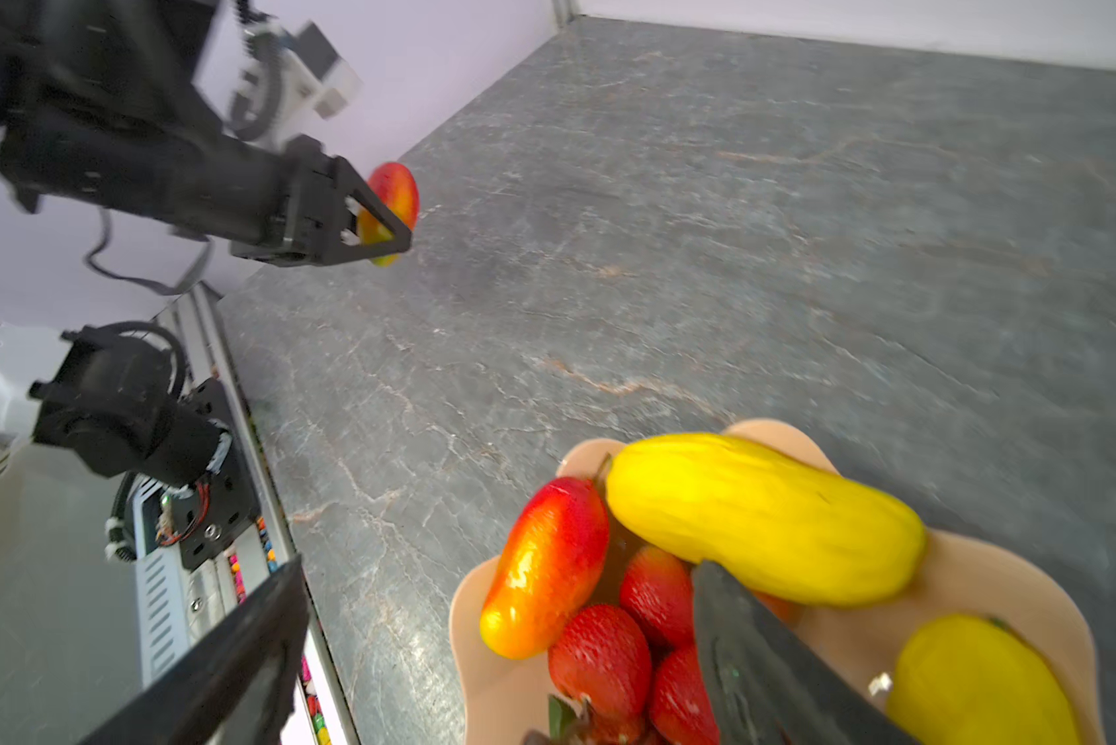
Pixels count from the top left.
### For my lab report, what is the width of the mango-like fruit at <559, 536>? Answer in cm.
~4.3 cm.

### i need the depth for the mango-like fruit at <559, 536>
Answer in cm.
~20.2 cm.

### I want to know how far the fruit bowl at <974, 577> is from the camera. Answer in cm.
~17.5 cm.

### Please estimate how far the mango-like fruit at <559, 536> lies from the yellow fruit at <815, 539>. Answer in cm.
~10.2 cm.

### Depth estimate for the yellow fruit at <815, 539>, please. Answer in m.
~0.178 m.

